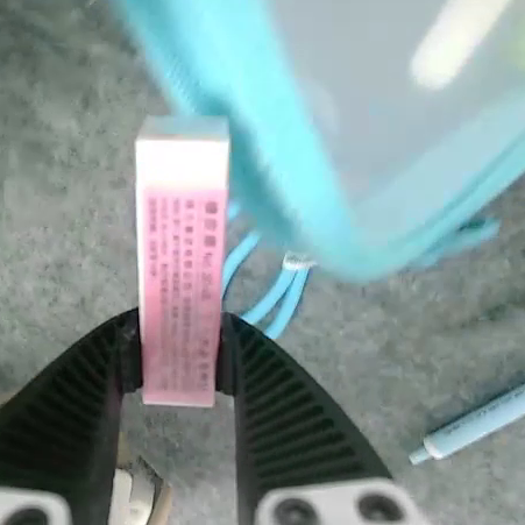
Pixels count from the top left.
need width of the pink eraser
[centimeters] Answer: 1.8 cm.
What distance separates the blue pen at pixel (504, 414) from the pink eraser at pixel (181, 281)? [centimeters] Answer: 18.5 cm.
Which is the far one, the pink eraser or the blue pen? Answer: The blue pen.
